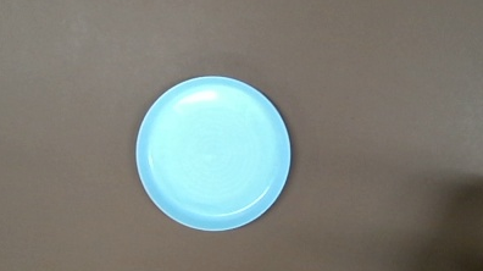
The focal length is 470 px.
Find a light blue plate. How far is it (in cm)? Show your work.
Pixel: (212, 149)
Edge pixels: (213, 76), (213, 230)
Size in pixels = 230 - 76 = 154 px
True size ≈ 18.6 cm
Depth = focal length · true size / size in pixels = 470 · 18.6 / 154 = 56.8 cm
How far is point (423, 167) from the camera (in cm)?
56.5
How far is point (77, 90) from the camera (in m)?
0.585
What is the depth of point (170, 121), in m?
0.575
